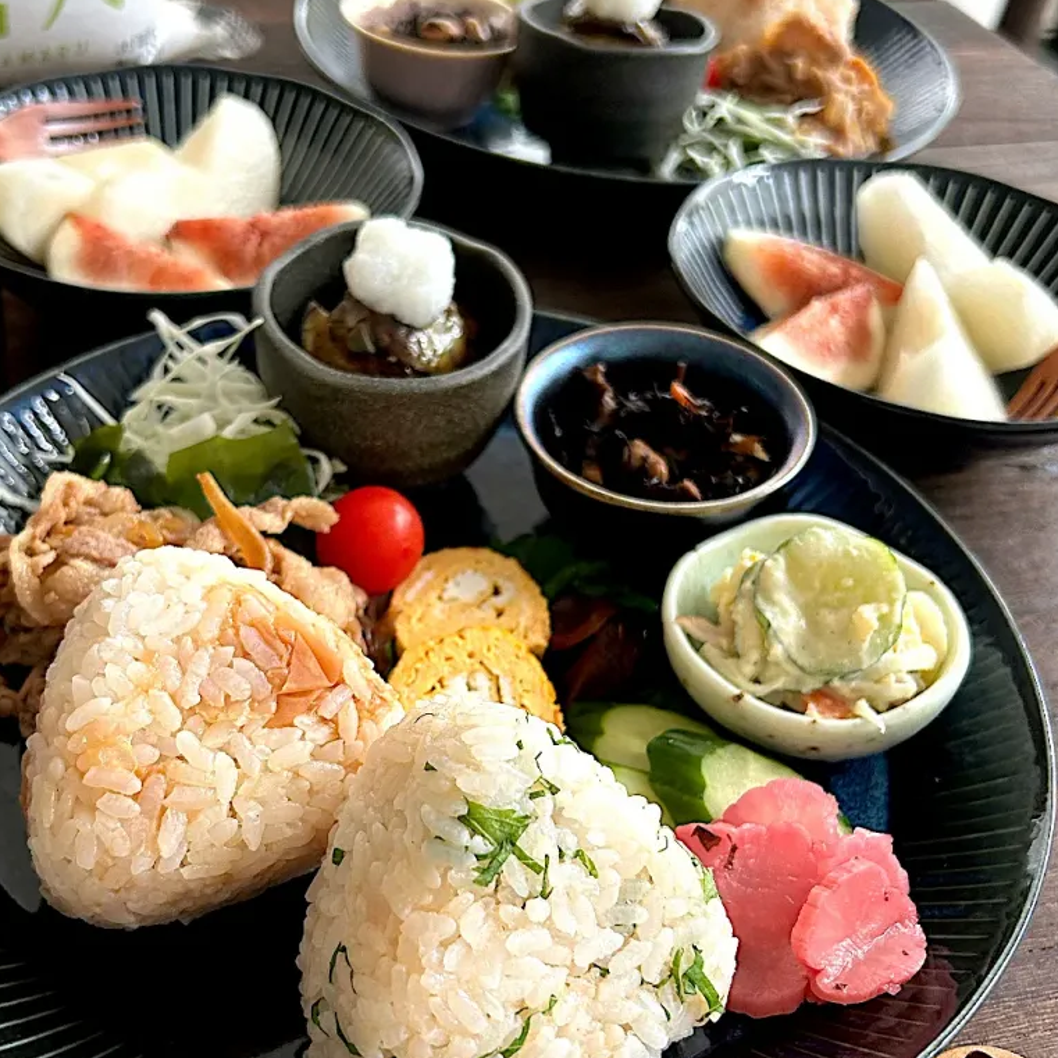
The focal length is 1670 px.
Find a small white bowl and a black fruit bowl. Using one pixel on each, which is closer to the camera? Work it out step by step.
Small white bowl: at (780, 718), depth: about 38.9 cm
Black fruit bowl: at (170, 111), depth: about 57.9 cm
Depths: 38.9 < 57.9
Closer to the camera: small white bowl
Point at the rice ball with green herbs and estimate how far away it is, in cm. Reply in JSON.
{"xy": [499, 932], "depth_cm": 30.7}
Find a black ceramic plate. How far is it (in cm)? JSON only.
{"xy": [235, 969], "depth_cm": 35.2}
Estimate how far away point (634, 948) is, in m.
0.32
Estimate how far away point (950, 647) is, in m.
0.40
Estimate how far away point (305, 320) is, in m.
0.45
